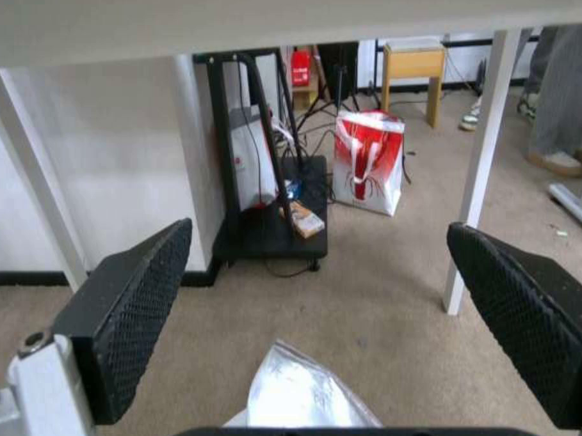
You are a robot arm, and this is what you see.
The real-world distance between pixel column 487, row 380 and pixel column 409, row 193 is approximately 3 ft.
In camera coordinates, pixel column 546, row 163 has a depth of 5 ft.
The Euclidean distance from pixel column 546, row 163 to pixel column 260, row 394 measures 6 ft.
